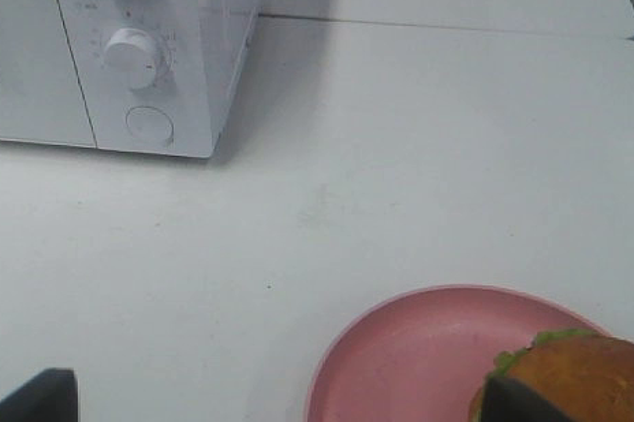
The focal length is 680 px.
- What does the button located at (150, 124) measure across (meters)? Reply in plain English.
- To fit around the button located at (150, 124), the fingers should spread 0.035 m.
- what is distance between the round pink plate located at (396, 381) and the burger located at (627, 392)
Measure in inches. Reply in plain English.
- The distance from the round pink plate located at (396, 381) to the burger located at (627, 392) is 5.4 in.
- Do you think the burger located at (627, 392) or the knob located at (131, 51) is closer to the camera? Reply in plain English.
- Between the burger located at (627, 392) and the knob located at (131, 51), the one closer to the camera is the burger.
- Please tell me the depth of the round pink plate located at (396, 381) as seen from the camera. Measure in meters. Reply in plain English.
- The depth of the round pink plate located at (396, 381) is 0.408 m.
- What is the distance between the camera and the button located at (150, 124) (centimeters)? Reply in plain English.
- The camera is separated from the button located at (150, 124) by 51.2 cm.
